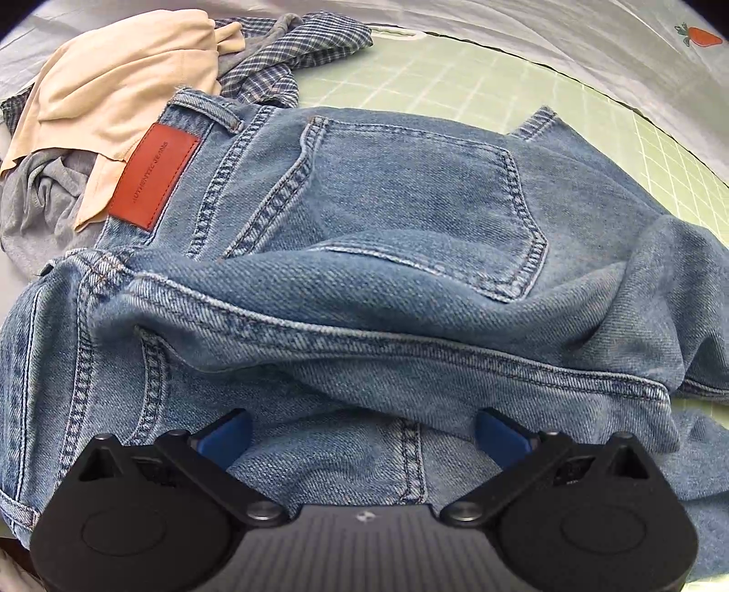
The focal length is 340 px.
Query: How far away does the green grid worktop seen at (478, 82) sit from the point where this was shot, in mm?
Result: 266 millimeters or so.
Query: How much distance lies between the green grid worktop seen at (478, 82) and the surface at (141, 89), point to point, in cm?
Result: They're about 32.1 centimeters apart.
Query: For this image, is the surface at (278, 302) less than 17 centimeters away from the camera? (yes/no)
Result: Yes
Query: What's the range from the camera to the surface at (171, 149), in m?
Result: It's roughly 0.171 meters from the lens.
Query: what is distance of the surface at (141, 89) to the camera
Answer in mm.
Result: It's about 185 millimeters away.
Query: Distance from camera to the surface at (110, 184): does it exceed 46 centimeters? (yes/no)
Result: No
